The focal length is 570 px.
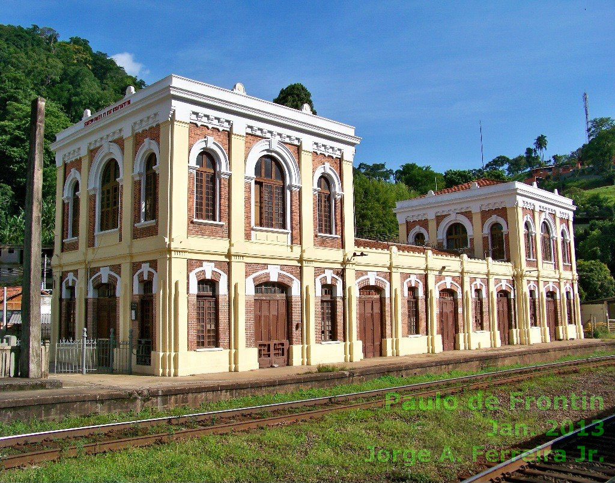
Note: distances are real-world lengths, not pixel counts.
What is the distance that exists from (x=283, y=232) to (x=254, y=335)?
3.85 meters

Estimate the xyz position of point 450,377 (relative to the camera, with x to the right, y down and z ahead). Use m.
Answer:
(4.71, 4.46, 18.67)

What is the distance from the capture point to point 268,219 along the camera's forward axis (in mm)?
20578

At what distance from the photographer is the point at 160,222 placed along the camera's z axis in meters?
18.0

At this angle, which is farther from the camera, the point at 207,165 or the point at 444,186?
the point at 444,186

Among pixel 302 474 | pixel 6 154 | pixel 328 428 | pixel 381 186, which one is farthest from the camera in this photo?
pixel 381 186

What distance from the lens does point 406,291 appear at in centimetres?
2558

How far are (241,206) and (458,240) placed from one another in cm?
1968

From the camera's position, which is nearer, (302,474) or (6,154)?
(302,474)

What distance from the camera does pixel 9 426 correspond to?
10.4 metres

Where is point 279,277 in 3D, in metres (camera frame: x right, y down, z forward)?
(-1.00, 1.29, 20.27)

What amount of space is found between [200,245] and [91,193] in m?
6.09

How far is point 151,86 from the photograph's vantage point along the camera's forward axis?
18844 mm

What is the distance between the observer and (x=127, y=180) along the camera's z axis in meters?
19.8

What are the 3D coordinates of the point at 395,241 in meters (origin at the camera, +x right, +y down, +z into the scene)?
(5.96, 0.00, 38.47)

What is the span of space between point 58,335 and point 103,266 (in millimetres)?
4475

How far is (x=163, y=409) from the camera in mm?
13055

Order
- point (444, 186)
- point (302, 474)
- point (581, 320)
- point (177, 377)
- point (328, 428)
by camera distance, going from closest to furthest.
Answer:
point (302, 474), point (328, 428), point (177, 377), point (581, 320), point (444, 186)

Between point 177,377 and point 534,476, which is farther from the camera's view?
point 177,377

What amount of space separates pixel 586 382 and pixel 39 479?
17.3 m

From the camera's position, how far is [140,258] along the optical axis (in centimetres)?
1881

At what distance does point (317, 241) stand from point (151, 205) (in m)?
6.45

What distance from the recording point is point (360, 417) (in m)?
12.2
